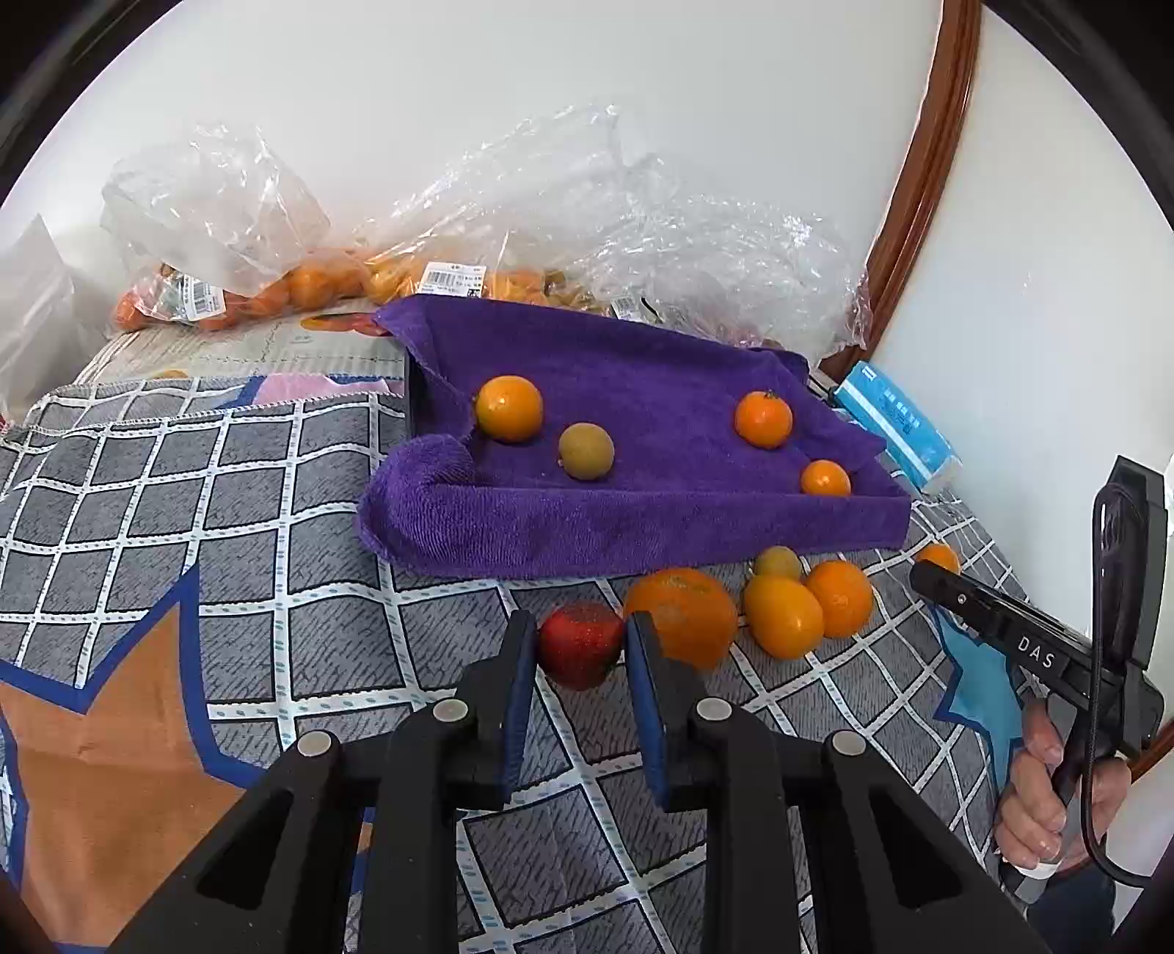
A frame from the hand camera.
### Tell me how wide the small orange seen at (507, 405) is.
33 mm

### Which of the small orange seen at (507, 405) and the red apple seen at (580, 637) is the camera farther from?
the small orange

